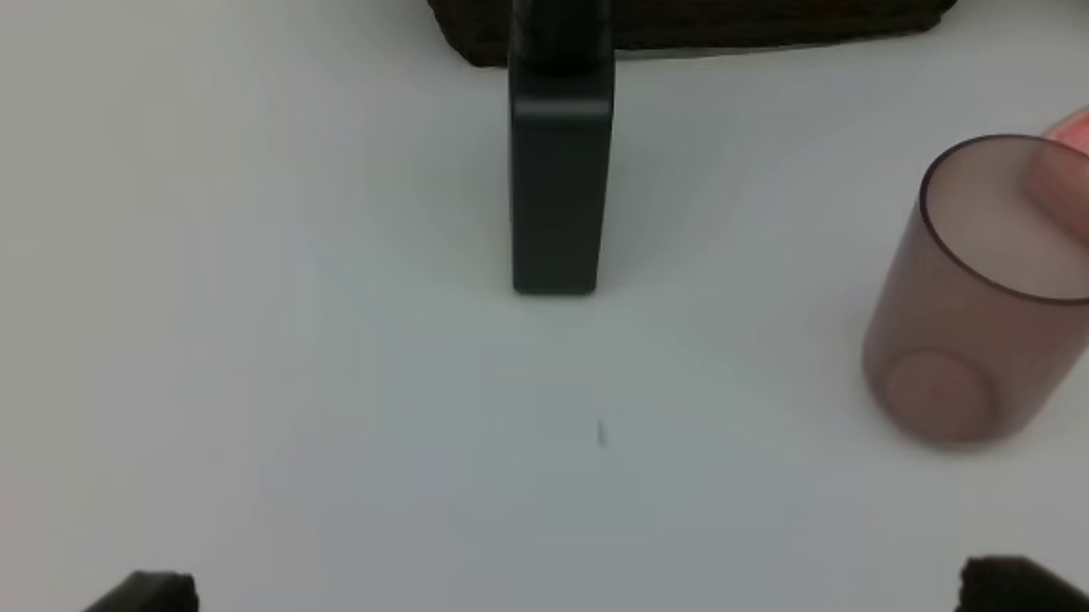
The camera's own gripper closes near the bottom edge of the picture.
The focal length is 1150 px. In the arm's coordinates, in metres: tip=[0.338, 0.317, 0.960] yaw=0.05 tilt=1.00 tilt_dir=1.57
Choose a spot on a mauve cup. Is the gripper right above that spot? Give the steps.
Mauve cup: pixel (993, 306)
Spot straight below the gripper: below the image
Offset right in the image ≈ 0.142 m
Offset up in the image ≈ 0.150 m
Image right, in the arm's axes = (cos(yaw), sin(yaw)) = (cos(0.05), sin(0.05)) = (0.999, 0.050)
Image up, in the arm's axes = (-sin(yaw), cos(yaw)) = (-0.050, 0.999)
Move = offset right × image right + offset up × image up = 0.142 × (0.999, 0.050) + 0.150 × (-0.050, 0.999) = (0.134, 0.157) m
New position = tip + move = (0.338, 0.317) + (0.134, 0.157) = (0.472, 0.474) m
Distance to move = √(0.134² + 0.157²) = 0.206 m
Lined up (within 0.02 m)? 0.206 ≥ 0.02, so no
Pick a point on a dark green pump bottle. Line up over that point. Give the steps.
Dark green pump bottle: pixel (561, 172)
Spot straight below the gripper: below the image
Offset right in the image ≈ 0.016 m
Offset up in the image ≈ 0.213 m
Image right, in the arm's axes = (cos(yaw), sin(yaw)) = (cos(0.05), sin(0.05)) = (0.999, 0.050)
Image up, in the arm's axes = (-sin(yaw), cos(yaw)) = (-0.050, 0.999)
Move = offset right × image right + offset up × image up = 0.016 × (0.999, 0.050) + 0.213 × (-0.050, 0.999) = (0.005, 0.214) m
New position = tip + move = (0.338, 0.317) + (0.005, 0.214) = (0.343, 0.531) m
Distance to move = √(0.005² + 0.214²) = 0.214 m
Already lined up (within 0.02 m)? 0.214 ≥ 0.02, so no
